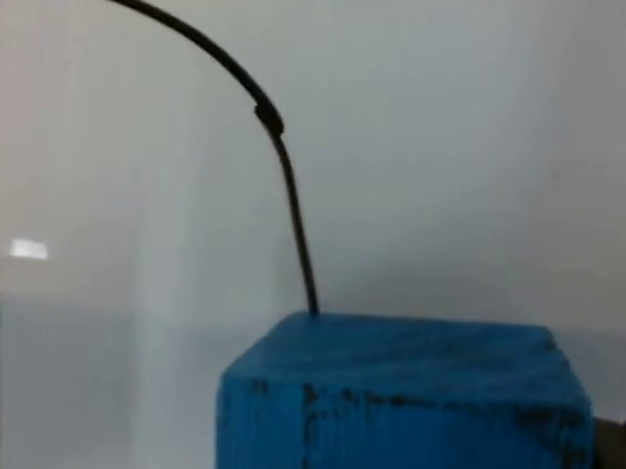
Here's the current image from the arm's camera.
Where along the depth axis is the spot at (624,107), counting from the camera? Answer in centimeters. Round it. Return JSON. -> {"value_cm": 13}
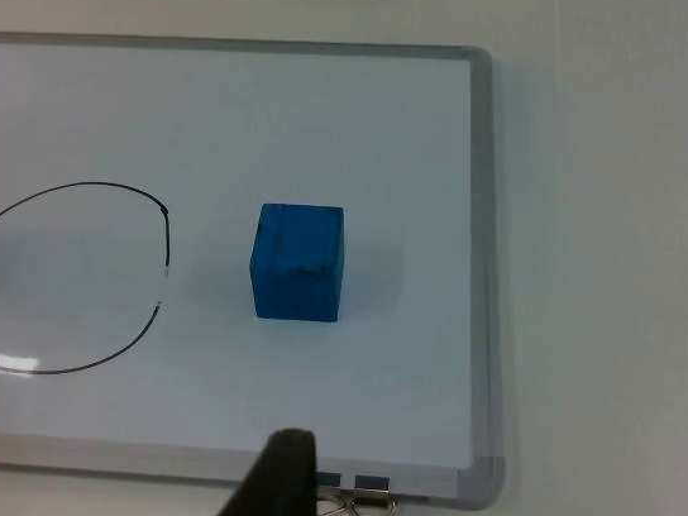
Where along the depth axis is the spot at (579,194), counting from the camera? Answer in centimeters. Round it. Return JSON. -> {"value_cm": 52}
